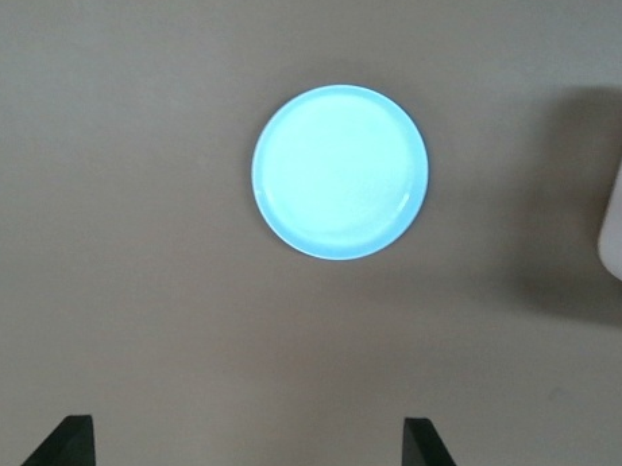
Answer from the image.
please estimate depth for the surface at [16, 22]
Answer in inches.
It's 21.4 inches away.

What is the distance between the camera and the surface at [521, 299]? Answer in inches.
It's roughly 24.1 inches from the lens.

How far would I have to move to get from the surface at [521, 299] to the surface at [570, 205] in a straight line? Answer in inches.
It comes to 4.6 inches.

